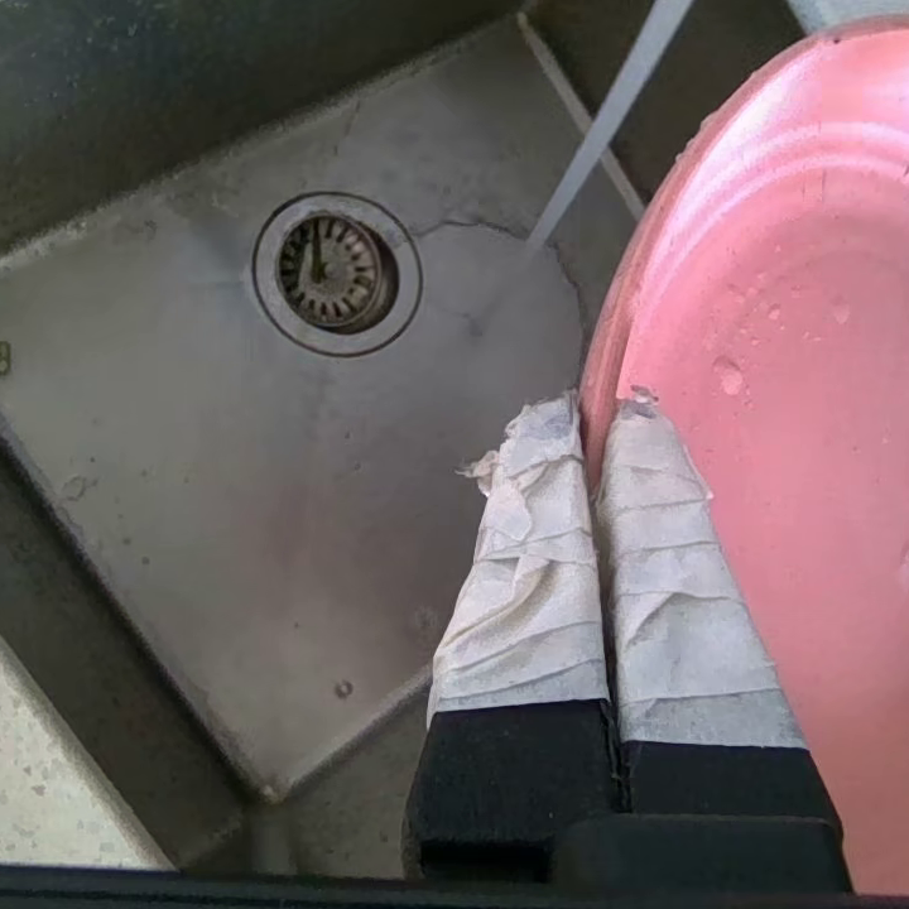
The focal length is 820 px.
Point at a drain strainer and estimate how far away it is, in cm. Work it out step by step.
Pixel: (332, 256)
Edge pixels: (254, 274), (419, 274)
Size in the image = 419 − 254 = 165 px
True size ≈ 11.6 cm
Depth = focal length × true size ÷ size in the image = 820 × 11.6 ÷ 165 = 57.6 cm
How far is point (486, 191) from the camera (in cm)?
62.6
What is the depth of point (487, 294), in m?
0.614
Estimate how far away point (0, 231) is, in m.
0.491
